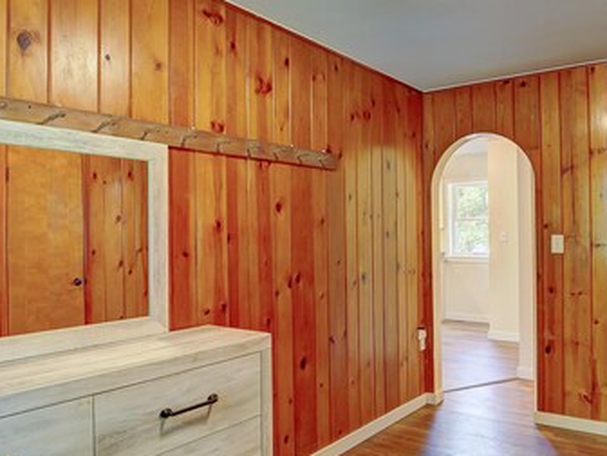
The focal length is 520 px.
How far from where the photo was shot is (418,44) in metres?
2.93

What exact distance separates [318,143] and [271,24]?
0.67 metres

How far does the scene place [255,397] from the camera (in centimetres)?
205

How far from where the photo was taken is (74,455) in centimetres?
153

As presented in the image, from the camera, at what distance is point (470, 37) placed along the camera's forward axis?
280 cm

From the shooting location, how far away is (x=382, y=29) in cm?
275

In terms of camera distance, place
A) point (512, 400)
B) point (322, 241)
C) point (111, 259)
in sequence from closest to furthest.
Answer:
point (111, 259)
point (322, 241)
point (512, 400)

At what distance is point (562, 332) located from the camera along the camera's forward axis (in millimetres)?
3296

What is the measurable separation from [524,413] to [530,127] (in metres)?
2.00

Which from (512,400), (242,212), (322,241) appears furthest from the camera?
(512,400)

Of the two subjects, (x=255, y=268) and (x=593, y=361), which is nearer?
(x=255, y=268)

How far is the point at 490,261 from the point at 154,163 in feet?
16.6

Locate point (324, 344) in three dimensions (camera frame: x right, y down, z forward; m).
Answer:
(0.13, 0.67, 2.98)

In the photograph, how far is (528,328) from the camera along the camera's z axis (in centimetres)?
450

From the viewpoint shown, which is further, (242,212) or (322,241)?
(322,241)

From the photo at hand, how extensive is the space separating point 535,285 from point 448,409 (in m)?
1.12

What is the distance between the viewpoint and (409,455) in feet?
9.82

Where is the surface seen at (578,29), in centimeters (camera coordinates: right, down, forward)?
(146, -104, 265)

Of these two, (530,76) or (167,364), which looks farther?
(530,76)

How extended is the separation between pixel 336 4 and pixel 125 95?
3.43 feet

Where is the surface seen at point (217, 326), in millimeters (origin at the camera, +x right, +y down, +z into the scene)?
(-370, 441, 2376)

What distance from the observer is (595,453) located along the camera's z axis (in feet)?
9.42

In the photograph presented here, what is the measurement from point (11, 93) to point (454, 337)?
5.51 m
